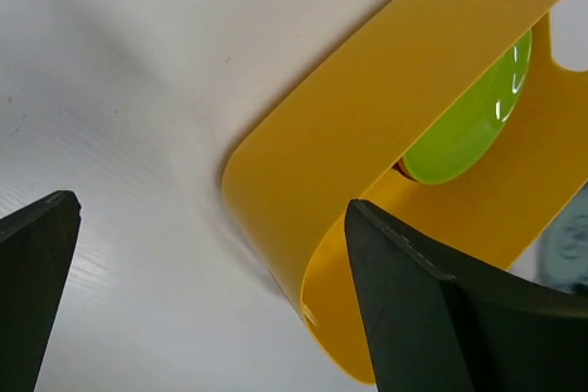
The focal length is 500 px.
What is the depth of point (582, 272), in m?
0.644
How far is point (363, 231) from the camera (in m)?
0.129
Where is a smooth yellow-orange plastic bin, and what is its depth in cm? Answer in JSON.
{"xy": [325, 150], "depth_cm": 28.2}
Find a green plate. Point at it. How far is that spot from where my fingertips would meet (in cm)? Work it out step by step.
Where the fingertips would meet: pixel (209, 205), depth ≈ 14.9 cm
Green plate: pixel (453, 144), depth ≈ 39.3 cm
Ahead = object depth − fingertip depth = 39.3 − 14.9 = 24.4 cm
Right of the fingertips ≈ 18.5 cm
Down from the fingertips ≈ -2.1 cm
Distance = √(ahead² + right² + down²) = √(24.4² + 18.5² + (-2.1)²) = 30.7 cm
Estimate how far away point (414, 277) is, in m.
0.093
